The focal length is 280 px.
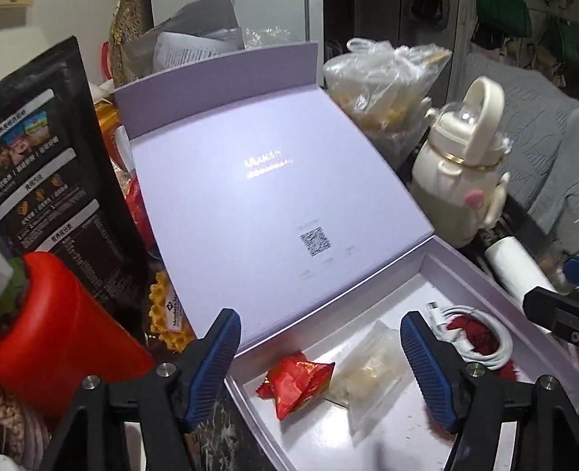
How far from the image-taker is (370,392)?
17.0 cm

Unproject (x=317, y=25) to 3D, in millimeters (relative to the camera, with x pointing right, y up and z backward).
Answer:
(67, 641, -670)

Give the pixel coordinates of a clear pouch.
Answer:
(371, 375)

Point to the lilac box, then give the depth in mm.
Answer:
(475, 275), 209 mm

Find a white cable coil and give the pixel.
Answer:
[478,332]

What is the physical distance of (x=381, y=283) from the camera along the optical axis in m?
0.231

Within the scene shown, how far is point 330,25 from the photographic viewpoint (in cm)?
276.7

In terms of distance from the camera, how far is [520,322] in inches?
6.73

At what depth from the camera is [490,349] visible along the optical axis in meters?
0.160

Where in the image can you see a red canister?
(61, 332)

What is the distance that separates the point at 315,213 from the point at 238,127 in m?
0.117

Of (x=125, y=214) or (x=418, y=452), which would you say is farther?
(x=125, y=214)

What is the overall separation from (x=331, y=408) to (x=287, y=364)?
56 millimetres

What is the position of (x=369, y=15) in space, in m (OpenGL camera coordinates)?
(0.869, 2.645, -2.467)

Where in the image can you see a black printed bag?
(42, 160)

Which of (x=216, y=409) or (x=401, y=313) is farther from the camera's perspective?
(x=401, y=313)

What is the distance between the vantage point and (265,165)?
241mm

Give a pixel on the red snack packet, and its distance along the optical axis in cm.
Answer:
(297, 381), 17.3 cm

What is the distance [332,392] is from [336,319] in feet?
0.203

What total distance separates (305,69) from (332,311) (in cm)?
26.2

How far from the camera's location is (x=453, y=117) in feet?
0.707

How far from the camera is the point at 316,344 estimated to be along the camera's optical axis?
230 millimetres

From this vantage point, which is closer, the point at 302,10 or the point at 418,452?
the point at 418,452
